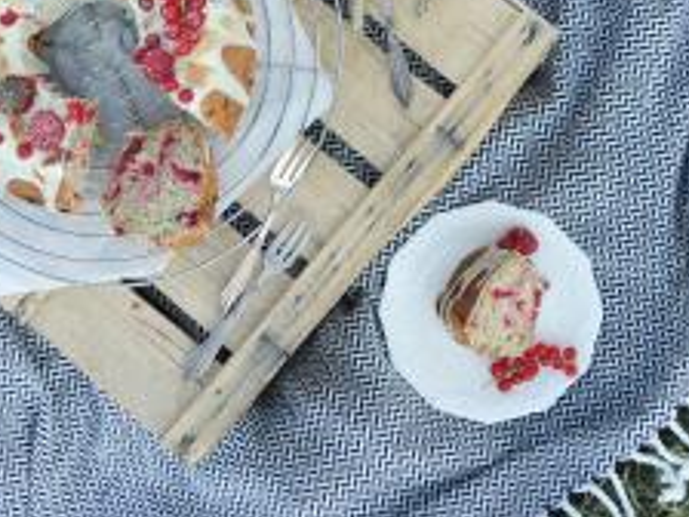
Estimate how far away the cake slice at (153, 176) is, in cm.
101.6
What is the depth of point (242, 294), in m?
1.146
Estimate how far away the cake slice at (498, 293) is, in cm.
117.6
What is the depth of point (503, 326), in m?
1.241
